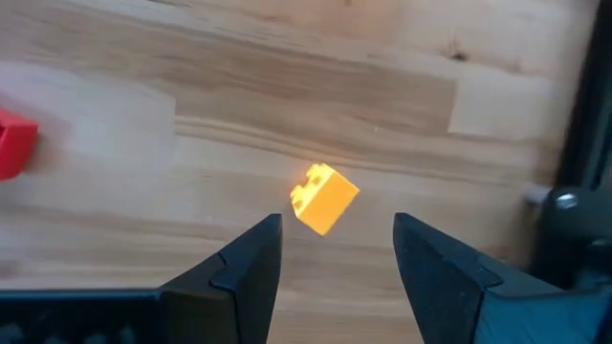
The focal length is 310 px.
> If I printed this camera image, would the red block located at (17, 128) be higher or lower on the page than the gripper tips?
Higher
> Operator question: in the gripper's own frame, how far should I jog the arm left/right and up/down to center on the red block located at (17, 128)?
Left by 15.8 centimeters and up by 2.3 centimeters
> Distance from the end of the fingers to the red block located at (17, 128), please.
Around 16.8 centimeters
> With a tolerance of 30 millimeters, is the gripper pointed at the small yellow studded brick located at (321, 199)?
Yes
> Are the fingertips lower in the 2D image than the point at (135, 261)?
No
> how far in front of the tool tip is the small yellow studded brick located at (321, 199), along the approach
Around 5.4 centimeters
